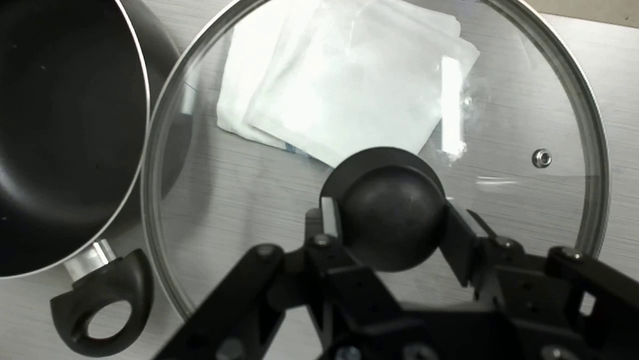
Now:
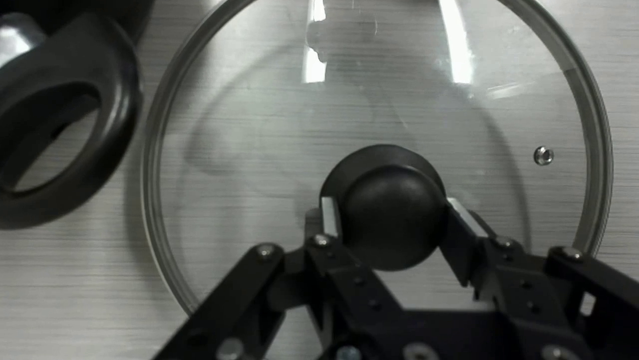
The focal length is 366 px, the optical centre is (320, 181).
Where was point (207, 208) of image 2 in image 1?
[195, 299]
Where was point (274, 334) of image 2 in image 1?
on the gripper
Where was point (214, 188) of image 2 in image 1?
[201, 287]
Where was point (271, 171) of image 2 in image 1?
hidden
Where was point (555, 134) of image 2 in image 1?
[426, 299]
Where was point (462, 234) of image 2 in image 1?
on the gripper
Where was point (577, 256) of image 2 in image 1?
on the gripper
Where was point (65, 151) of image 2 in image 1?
[115, 248]
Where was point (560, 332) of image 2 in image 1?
on the gripper
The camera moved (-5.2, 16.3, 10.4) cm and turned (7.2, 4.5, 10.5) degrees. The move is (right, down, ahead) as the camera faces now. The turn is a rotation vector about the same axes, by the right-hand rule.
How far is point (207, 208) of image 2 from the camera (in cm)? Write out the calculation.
Same point in image 1: (195, 299)
Lens distortion: small
With the camera's turn undone = (195, 299) rotated by (-7.2, -4.5, -10.5) degrees = (184, 382)
Shift in y = 382 - 208 = 174 px
Pixels from centre = 382 - 181 = 201 px
Depth = (focal length × move down - pixels from centre × move ahead) / shift = (366 × 16.3 - 201 × 10.4) / 174 = (5965.8 - 2090.4) / 174 = 3875.4 / 174 = 22.3 cm
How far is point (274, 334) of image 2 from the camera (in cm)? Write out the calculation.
Same point in image 1: it moves with the camera, so can't triangulate
Estimated depth ≈ 11.8 cm
